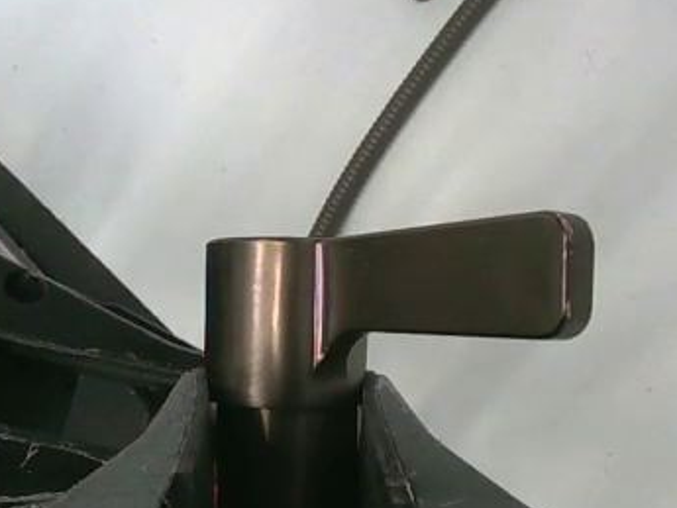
> Does point [44, 102] lie farther from the camera than point [503, 42]?
1) No 2) Yes
2)
> How far is point [617, 8] from where the picture was taken?
1) 57.2 cm 2) 40.8 cm 3) 80.1 cm
2)
> Quick one: depth of point [446, 146]?
1) 42.2 cm 2) 88.6 cm
1)
> Depth comparison between point [550, 136] and point [520, 254]: which is farther?
1) point [520, 254] 2) point [550, 136]
2)
> How far is it from point [503, 42] over to point [597, 230]?
1) 12.2 cm 2) 2.9 cm 3) 5.9 cm
1)
> Depth of point [597, 230] from the viewer?
1) 37.4 cm 2) 17.5 cm
1)
